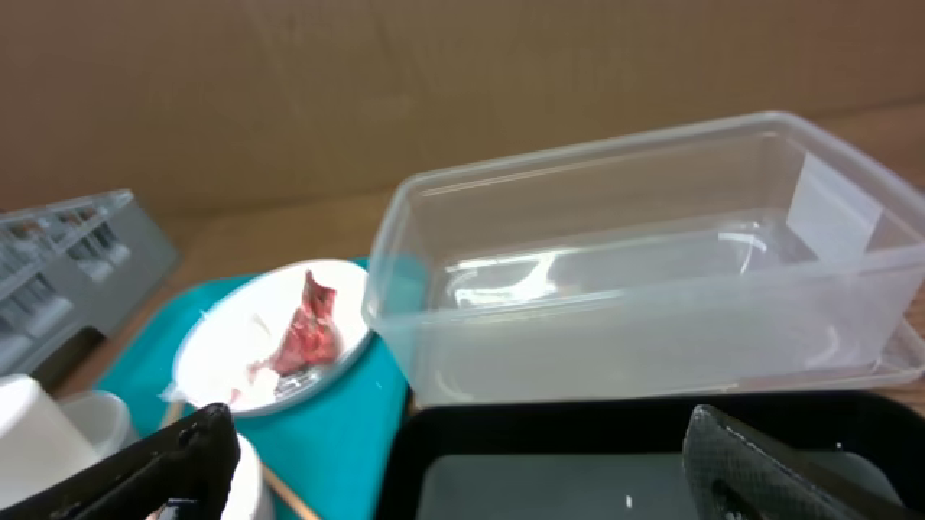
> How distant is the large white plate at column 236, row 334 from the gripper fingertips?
That's about 38.7 centimeters.
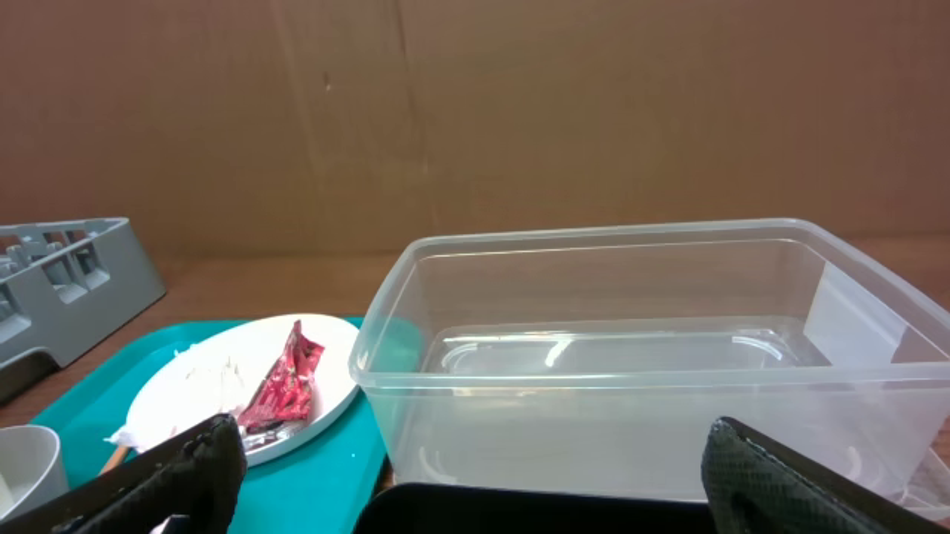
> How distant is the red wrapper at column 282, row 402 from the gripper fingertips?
That's about 30.8 centimeters.
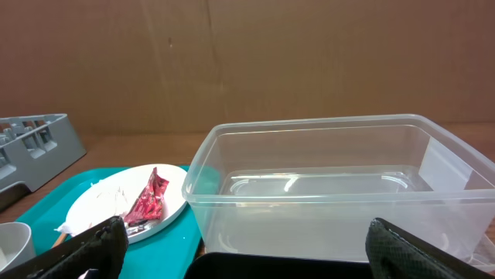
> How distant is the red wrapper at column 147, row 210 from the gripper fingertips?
That's about 30.9 centimeters.
